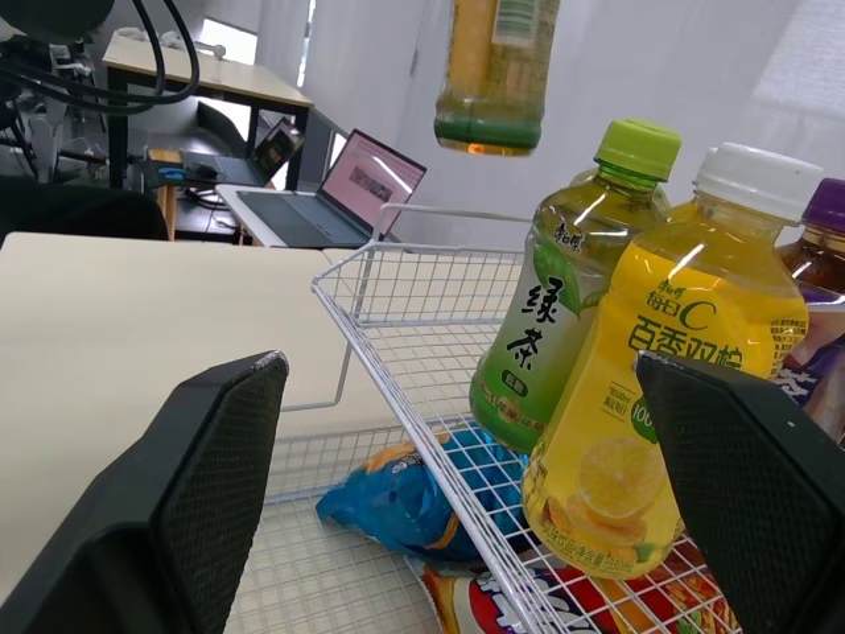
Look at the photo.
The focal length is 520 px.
Prompt: Shifting the white cap at pixel (773, 184) which way, right or left in the camera view, would widen the horizontal gap between it and the laptop?
(A) left
(B) right
Response: B

Prompt: If the laptop were nudged slightly to the left from the camera's view, would the laptop and the yellow bottle at pixel (703, 289) end up closer together or further apart?
(A) further apart
(B) closer together
Response: A

Prompt: Reading the picture like a line of English text, which of the green-capped bottle at pixel (588, 221) or the white cap at pixel (773, 184) would you reach last?
(A) the white cap
(B) the green-capped bottle
Response: A

Prompt: Which side edge of the image, left or right, would the green-capped bottle at pixel (588, 221) reach first if pushed sideways along the shortest route out?
(A) left
(B) right
Response: B

Prompt: If you swept your eyes down from the top edge of the picture, which of the laptop or the yellow bottle at pixel (703, 289) would you come to first?
(A) the yellow bottle
(B) the laptop
Response: B

